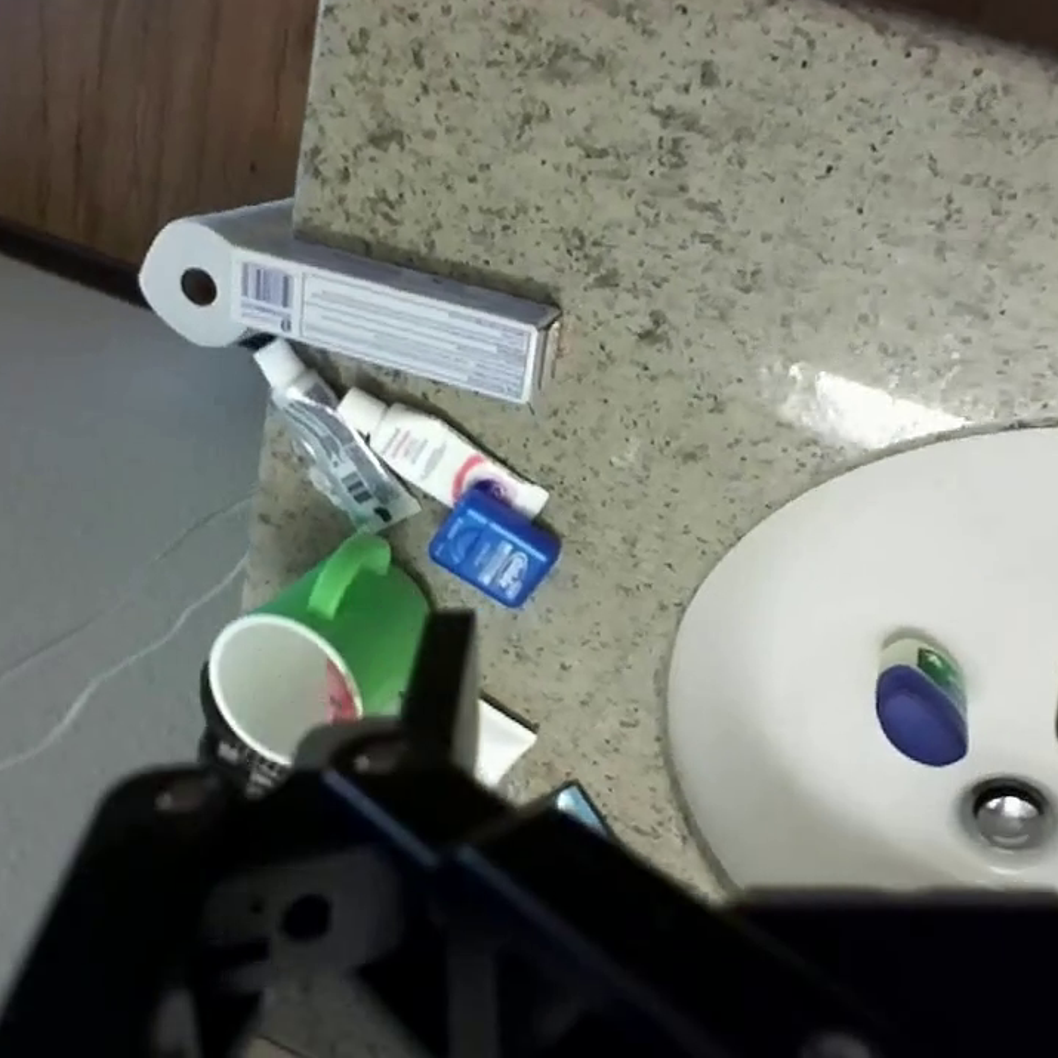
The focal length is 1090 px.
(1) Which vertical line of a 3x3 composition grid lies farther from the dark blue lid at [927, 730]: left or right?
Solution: Left
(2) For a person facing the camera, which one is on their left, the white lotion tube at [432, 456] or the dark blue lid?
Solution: The dark blue lid
